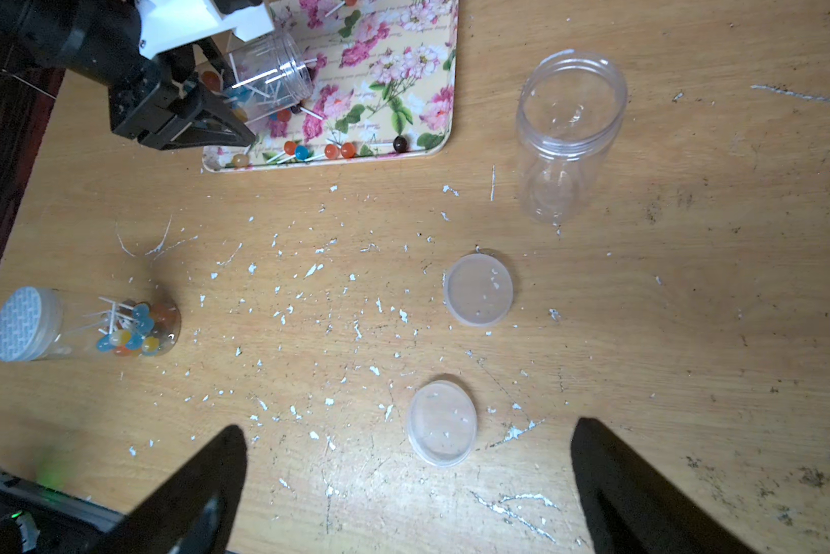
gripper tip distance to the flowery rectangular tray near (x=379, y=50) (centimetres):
37.1
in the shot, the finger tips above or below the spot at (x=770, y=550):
above
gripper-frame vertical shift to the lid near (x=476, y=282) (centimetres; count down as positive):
5.9
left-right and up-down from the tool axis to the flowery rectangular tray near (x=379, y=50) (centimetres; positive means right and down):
-3.0, -10.1
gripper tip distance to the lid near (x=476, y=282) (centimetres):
19.1
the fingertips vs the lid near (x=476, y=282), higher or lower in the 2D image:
lower
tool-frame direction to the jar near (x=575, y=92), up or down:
up
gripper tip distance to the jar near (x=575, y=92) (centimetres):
17.9
